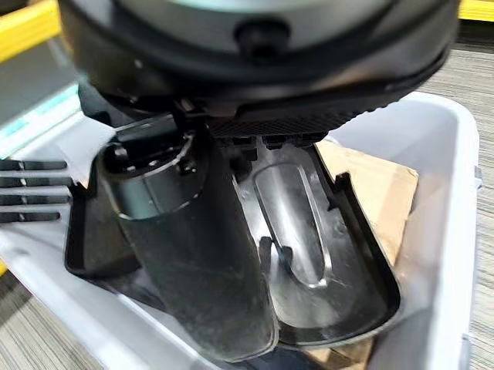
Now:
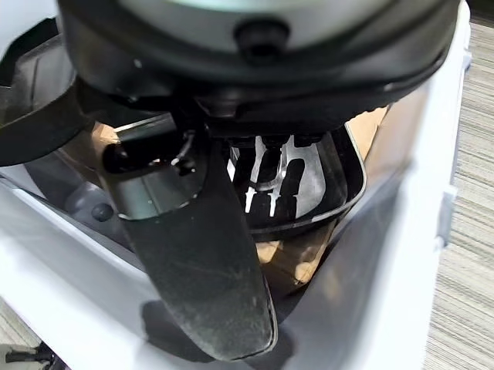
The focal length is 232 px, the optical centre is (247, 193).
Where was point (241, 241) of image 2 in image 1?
on the gripper
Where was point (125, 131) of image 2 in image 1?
on the gripper
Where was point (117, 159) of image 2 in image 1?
on the gripper
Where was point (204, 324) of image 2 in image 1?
on the gripper
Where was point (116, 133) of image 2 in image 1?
on the gripper
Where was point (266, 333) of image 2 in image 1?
on the gripper
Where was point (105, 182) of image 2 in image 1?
on the gripper
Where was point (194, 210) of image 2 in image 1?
on the gripper
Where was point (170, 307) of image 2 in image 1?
on the gripper
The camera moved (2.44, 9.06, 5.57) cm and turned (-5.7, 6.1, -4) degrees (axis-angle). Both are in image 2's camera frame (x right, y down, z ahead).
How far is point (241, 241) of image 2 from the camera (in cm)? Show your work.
Match in image 1: it moves with the camera, so can't triangulate
Estimated depth ≈ 7.4 cm
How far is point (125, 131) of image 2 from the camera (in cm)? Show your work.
Match in image 1: it moves with the camera, so can't triangulate
Estimated depth ≈ 6.1 cm
